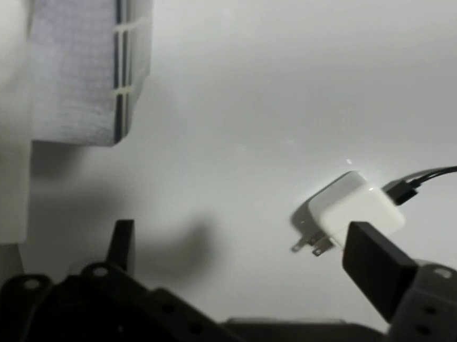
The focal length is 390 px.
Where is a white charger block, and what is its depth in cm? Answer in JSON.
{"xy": [352, 201], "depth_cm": 25.6}
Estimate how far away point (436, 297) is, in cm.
9.6
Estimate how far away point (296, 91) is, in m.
0.25
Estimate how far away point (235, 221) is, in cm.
29.7
